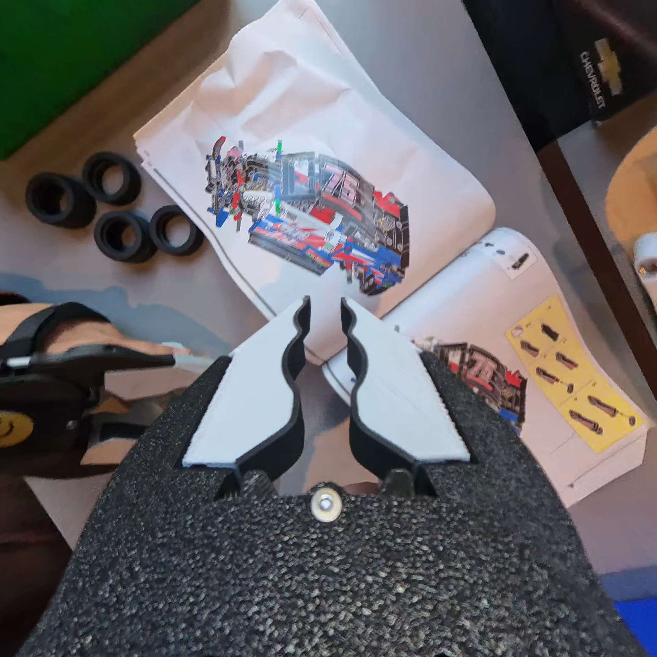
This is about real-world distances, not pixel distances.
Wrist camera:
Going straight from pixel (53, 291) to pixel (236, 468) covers thirty-two centimetres.
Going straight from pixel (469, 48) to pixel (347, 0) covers eleven centimetres.
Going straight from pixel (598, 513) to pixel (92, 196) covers fifty-seven centimetres.
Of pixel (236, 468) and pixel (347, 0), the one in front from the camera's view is pixel (236, 468).
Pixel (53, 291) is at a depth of twenty-six centimetres.
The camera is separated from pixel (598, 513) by twenty-seven centimetres.
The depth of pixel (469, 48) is twenty-four centimetres.
